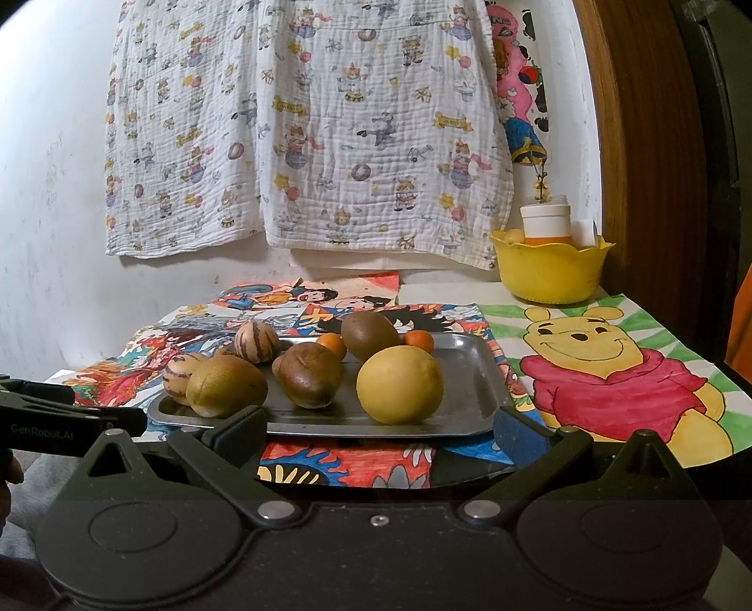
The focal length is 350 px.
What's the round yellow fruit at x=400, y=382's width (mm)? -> 60 millimetres
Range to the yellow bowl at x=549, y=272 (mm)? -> 459 millimetres
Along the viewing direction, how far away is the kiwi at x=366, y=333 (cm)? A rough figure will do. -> 34 centimetres
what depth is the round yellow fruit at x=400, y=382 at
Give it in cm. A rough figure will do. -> 22 centimetres
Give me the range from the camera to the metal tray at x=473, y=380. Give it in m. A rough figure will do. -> 0.30 metres
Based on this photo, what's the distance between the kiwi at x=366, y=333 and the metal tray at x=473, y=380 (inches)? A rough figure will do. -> 4 inches
